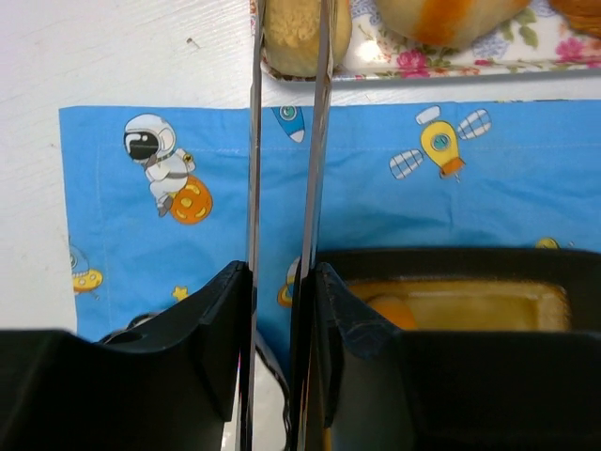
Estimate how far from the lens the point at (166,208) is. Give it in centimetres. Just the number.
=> 26.0
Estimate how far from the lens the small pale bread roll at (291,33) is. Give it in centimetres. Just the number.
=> 20.7
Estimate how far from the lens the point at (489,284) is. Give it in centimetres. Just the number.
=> 23.8
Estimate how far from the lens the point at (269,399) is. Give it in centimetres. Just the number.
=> 23.3
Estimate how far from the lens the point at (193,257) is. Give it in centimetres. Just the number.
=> 26.3
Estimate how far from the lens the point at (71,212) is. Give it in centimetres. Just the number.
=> 26.9
